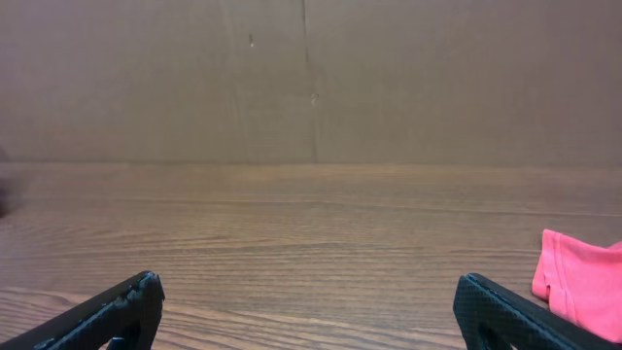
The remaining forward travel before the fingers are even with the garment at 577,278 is 17 centimeters.
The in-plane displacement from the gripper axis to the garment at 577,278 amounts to 27 centimeters right and 16 centimeters down.
